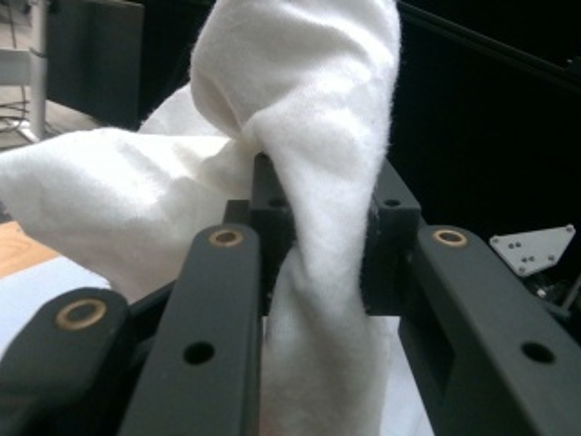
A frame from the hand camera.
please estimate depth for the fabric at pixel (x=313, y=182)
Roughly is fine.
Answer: 87 mm
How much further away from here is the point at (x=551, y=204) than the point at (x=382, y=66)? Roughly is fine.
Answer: 1013 mm
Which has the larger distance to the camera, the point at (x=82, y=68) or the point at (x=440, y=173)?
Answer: the point at (x=82, y=68)
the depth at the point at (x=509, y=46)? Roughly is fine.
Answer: 1010 mm
